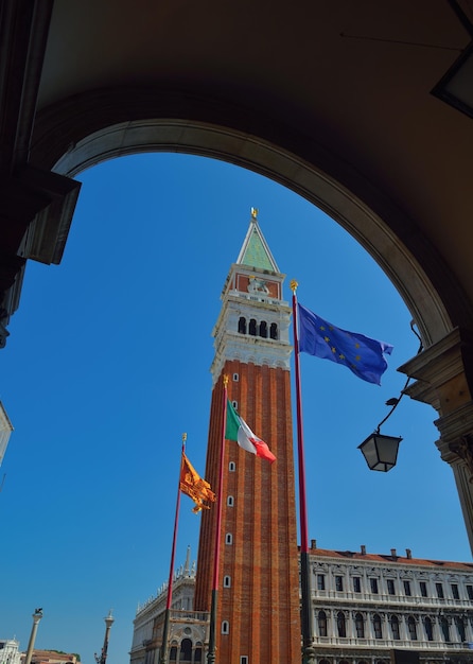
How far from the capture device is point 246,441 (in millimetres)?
16406

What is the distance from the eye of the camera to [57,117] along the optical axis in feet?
11.5

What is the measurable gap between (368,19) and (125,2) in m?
1.64

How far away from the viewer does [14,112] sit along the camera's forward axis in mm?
2551

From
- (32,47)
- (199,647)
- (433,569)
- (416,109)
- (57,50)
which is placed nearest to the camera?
(32,47)

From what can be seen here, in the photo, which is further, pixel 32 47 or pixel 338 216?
pixel 338 216

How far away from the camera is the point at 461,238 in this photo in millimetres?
4488

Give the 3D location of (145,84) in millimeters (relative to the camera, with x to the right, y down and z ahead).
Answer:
(-723, -1974, 4023)

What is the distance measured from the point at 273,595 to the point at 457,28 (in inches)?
1487

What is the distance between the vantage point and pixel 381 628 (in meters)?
40.3

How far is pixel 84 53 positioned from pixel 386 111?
2.35 meters

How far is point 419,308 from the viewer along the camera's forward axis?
4723mm

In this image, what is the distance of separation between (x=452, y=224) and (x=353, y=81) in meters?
1.52

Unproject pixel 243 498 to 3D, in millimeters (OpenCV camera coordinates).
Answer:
(521, 12546, 38156)

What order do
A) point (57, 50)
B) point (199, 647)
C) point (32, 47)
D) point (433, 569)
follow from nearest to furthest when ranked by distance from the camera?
point (32, 47)
point (57, 50)
point (199, 647)
point (433, 569)

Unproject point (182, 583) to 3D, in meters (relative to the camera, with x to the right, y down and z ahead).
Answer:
(-4.94, 23.25, 46.59)

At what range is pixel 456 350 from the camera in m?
4.09

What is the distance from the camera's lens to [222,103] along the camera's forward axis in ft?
14.2

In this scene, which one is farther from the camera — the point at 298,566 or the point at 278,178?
the point at 298,566

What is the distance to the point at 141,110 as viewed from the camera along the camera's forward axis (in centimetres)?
397

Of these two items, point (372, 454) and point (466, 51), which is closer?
point (466, 51)

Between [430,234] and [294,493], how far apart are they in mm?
38030

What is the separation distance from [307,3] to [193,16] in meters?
0.78
